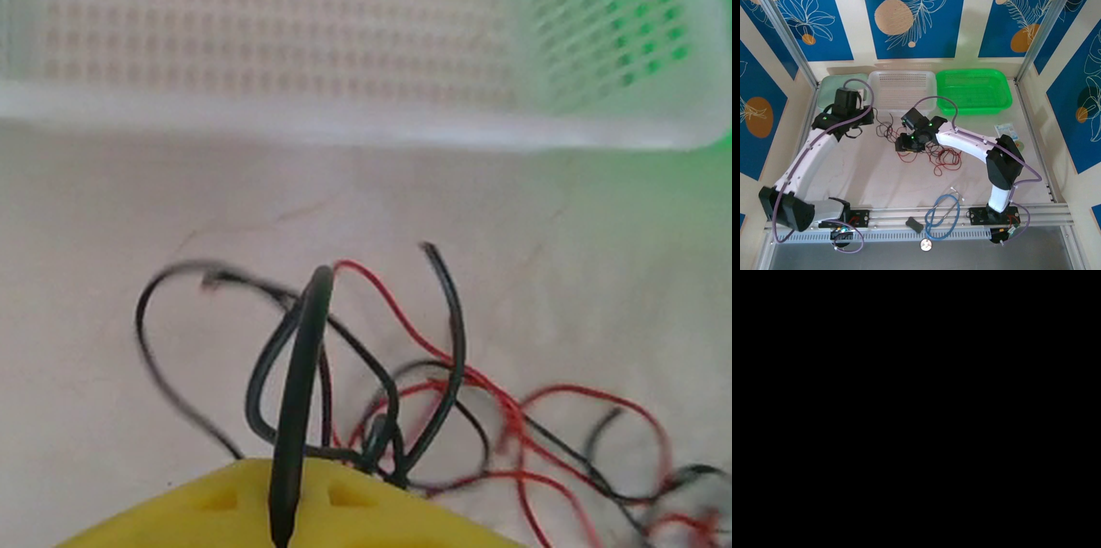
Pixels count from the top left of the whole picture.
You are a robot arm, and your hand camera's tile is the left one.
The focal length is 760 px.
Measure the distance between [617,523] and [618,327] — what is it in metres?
0.100

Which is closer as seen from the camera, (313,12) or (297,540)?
(297,540)

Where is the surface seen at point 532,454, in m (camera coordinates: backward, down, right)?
(-0.391, 0.088, 0.080)

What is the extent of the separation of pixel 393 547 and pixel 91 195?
298 millimetres

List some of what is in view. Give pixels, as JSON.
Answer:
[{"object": "black cable", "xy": [305, 347]}]

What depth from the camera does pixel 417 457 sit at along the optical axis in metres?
0.367

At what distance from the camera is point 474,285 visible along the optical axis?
15.78 inches

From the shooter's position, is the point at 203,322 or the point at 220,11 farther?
the point at 220,11

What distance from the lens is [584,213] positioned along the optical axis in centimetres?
43.8

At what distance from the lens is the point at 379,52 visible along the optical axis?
15.89 inches

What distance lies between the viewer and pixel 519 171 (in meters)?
0.428

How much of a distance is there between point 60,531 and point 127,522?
0.261 metres

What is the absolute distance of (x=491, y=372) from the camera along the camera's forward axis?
0.393 metres

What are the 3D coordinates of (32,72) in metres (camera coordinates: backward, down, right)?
(-0.329, -0.093, -0.154)

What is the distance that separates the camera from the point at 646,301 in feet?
1.441

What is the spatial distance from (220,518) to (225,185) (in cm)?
29.8

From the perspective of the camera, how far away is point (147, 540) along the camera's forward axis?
0.072m

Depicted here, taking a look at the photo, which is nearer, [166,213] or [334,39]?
[166,213]
